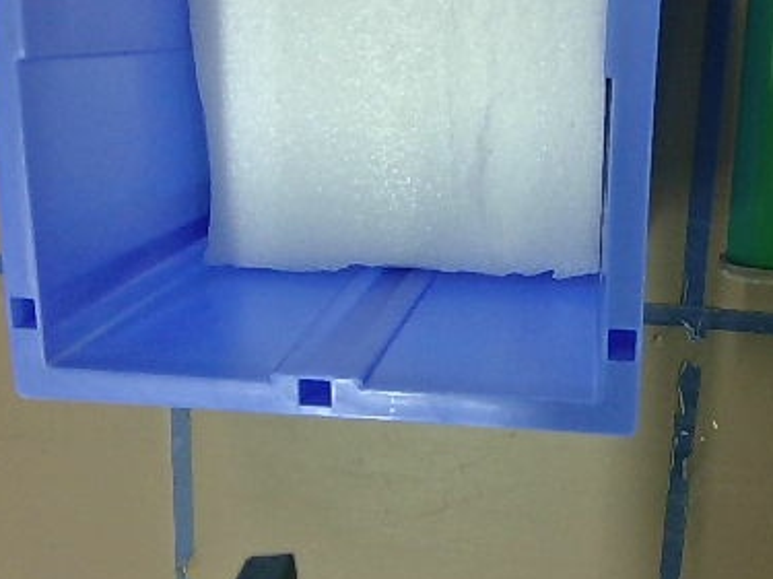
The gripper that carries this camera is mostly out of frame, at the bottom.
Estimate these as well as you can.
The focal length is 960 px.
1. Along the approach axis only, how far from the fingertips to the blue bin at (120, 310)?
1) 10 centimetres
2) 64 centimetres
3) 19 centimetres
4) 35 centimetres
3
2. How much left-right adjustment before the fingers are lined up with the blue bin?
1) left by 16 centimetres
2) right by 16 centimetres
1
